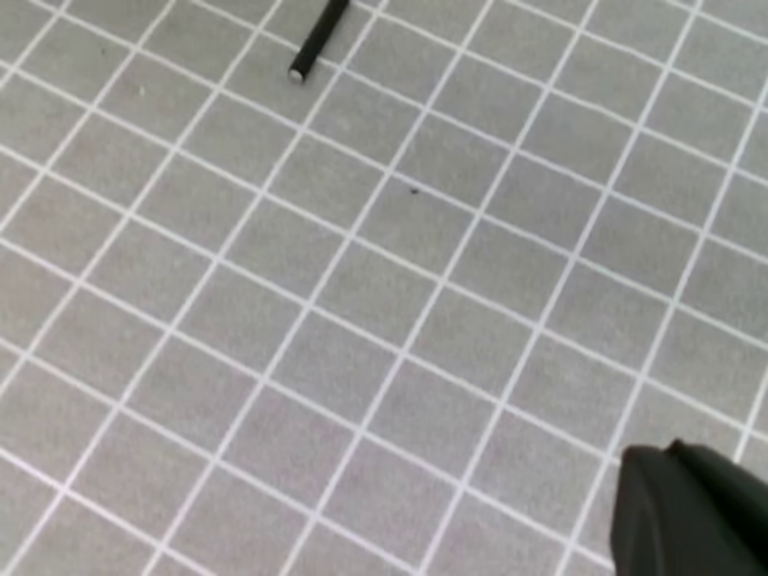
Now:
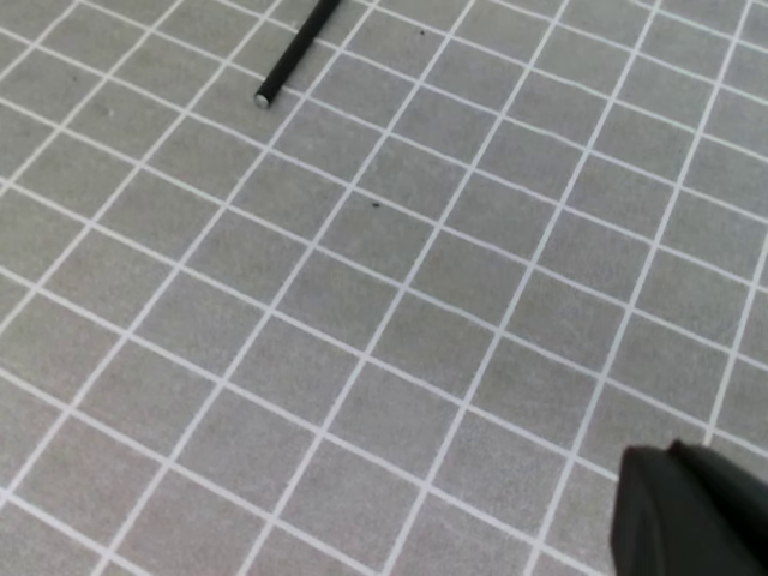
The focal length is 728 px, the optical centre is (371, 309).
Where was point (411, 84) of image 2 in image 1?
[452, 52]
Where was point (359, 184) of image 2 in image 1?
[397, 168]
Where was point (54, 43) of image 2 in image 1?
[79, 11]
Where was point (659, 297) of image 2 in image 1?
[703, 290]
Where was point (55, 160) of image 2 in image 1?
[89, 143]
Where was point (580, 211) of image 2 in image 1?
[626, 196]
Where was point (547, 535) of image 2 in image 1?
[580, 535]
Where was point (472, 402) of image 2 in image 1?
[509, 401]
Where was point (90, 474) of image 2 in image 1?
[141, 471]
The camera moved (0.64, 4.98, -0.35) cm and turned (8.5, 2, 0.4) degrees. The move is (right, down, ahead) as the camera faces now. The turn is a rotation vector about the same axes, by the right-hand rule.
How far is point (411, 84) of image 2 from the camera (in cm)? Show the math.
Match in image 1: (452, 52)
Lens distortion: small
With the camera's turn undone = (452, 52) rotated by (-8.5, -2, -0.4) degrees = (422, 168)
Disparity in y = 168 - 84 = 84 px
Pixels from centre = 168 - 309 = -141 px
Depth = (focal length × move down - pixels from centre × move ahead) / disparity = (728 × 4.98 - (-141) × (-0.35)) / 84 = (3625.44 - 49.35) / 84 = 3576.09 / 84 = 42.6 cm
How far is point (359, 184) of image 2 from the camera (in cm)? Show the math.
Match in image 1: (397, 168)
Lens distortion: small
With the camera's turn undone = (397, 168) rotated by (-8.5, -2, -0.4) degrees = (371, 278)
Disparity in y = 278 - 184 = 94 px
Pixels from centre = 278 - 309 = -31 px
Depth = (focal length × move down - pixels from centre × move ahead) / disparity = (728 × 4.98 - (-31) × (-0.35)) / 94 = (3625.44 - 10.85) / 94 = 3614.59 / 94 = 38.5 cm
